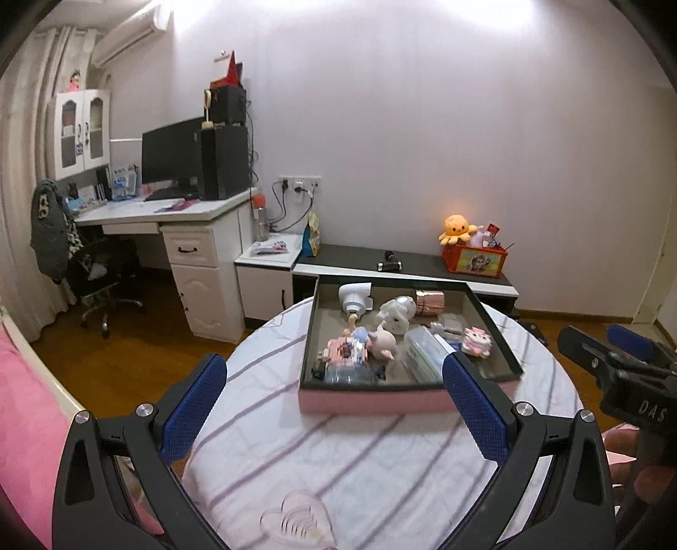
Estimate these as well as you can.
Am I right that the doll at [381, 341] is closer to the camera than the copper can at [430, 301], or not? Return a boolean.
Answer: true
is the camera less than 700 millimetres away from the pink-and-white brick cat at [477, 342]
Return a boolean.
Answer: true
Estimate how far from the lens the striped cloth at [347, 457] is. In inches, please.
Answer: 8.9 inches
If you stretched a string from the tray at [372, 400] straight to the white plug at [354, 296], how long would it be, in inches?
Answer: 7.5 inches
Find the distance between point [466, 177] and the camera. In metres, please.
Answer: 1.230 metres
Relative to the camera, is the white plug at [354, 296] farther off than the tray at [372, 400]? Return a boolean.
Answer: true
